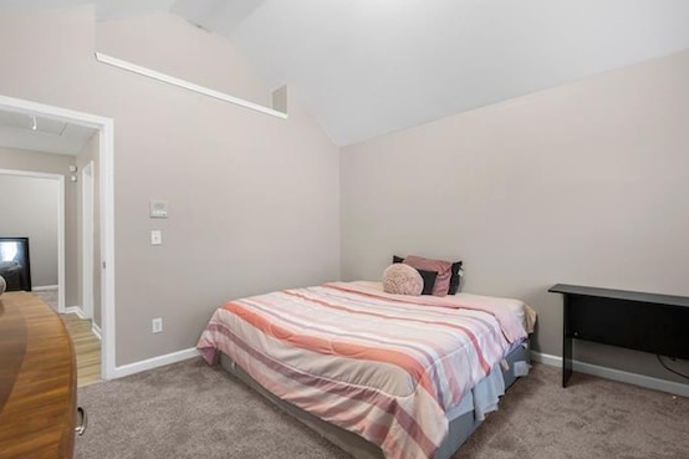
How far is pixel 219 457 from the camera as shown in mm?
1634

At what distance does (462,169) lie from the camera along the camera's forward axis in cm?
334

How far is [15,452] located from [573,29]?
11.0ft

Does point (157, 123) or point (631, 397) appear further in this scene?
point (157, 123)

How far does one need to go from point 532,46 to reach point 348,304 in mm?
2508

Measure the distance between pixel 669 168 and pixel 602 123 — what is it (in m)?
0.56

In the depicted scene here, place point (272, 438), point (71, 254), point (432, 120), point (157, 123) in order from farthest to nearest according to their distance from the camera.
point (71, 254)
point (432, 120)
point (157, 123)
point (272, 438)

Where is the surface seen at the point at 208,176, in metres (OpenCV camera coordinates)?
(-1.32, -0.51, 3.16)

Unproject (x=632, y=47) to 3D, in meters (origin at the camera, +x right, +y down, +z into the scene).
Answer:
(2.08, -1.30, 2.37)

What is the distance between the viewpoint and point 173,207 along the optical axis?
2.94 m

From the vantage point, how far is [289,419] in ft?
6.43

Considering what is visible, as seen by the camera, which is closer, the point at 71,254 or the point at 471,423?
the point at 471,423

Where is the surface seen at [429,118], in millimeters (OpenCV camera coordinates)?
(928, -1200, 3561)

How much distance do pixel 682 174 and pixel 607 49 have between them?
105 centimetres

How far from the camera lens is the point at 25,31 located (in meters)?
2.29

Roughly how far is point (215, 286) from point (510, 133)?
10.4ft

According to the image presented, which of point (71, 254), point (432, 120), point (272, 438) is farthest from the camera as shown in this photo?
point (71, 254)

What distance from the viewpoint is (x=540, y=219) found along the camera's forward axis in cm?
284

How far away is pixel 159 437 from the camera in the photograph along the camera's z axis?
180 cm

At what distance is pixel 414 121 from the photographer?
3667 mm

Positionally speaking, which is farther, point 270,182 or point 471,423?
point 270,182

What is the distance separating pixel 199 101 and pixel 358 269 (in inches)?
103

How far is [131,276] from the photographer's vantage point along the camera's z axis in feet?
8.80
